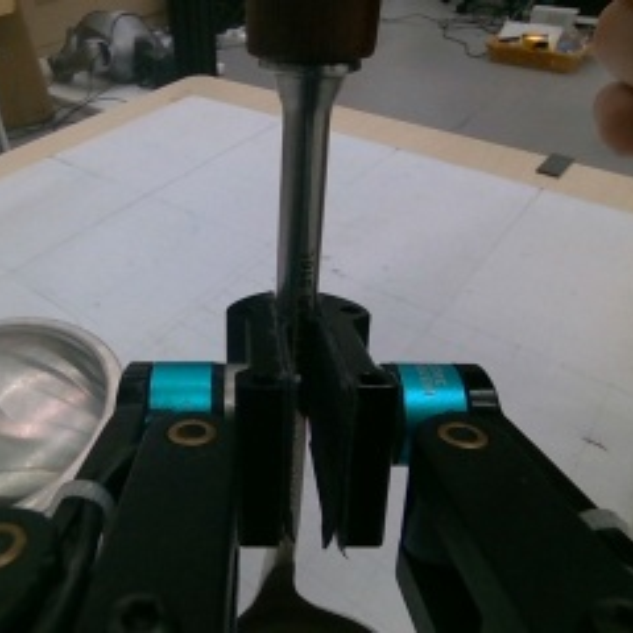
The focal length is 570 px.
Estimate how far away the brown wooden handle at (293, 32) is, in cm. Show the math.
Physical size ≈ 1.9 cm
Endpoints: (249, 32), (375, 32)
Apparent size = 375 - 249 = 126 px
Depth = focal length · physical size / apparent size = 570 · 1.9 / 126 = 8.6 cm
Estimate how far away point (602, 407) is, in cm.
28.7
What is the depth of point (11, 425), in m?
0.283
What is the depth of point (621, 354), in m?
0.314
